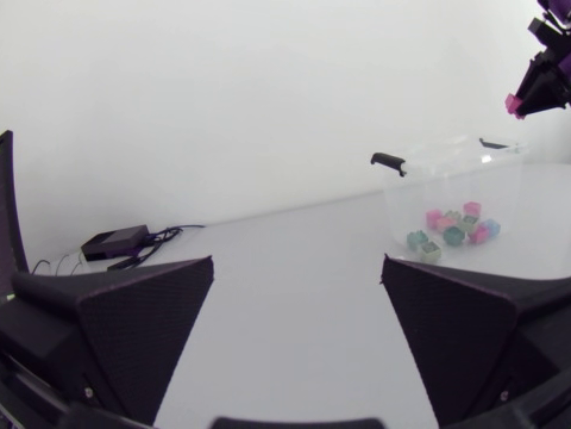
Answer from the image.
Where in the image can you see any distant bricks? Answer: [457, 227]
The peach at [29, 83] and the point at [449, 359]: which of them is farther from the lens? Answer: Not visible
